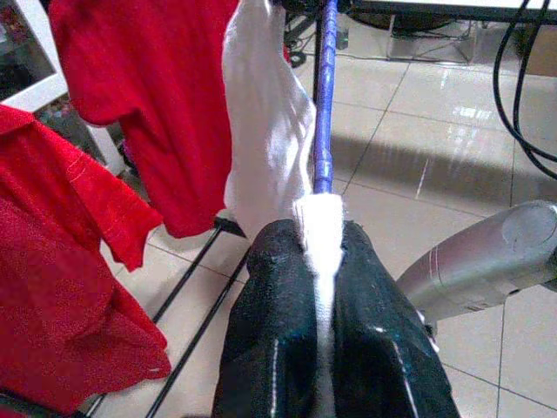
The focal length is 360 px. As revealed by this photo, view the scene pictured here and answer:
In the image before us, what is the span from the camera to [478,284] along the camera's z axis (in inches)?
16.28

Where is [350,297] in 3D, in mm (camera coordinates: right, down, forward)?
(12, 16, 63)

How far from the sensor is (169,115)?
78.8 centimetres

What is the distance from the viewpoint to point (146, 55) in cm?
70.7

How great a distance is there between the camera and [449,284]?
44.0cm

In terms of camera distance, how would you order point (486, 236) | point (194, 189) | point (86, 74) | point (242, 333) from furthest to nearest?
point (194, 189)
point (86, 74)
point (486, 236)
point (242, 333)

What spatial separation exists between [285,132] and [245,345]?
104 millimetres

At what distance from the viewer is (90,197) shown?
1.417ft

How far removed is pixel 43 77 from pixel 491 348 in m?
1.468

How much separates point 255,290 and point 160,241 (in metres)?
1.188

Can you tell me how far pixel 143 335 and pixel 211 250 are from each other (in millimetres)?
522

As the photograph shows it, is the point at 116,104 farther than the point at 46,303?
Yes

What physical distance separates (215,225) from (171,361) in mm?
454

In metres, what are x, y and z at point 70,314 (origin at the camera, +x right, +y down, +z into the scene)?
(-0.283, 0.141, 0.470)

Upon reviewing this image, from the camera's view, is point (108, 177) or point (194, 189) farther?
point (194, 189)

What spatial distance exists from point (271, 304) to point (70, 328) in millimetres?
526

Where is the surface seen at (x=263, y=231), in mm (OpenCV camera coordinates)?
(-4, 5, 82)

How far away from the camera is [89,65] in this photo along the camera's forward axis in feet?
2.176

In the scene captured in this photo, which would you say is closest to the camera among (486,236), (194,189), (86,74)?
(486,236)

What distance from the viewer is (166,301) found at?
1031 mm

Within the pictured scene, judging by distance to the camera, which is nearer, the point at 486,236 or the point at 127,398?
the point at 486,236

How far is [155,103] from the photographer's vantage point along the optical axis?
30.07 inches

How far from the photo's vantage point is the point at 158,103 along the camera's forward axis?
2.510 ft
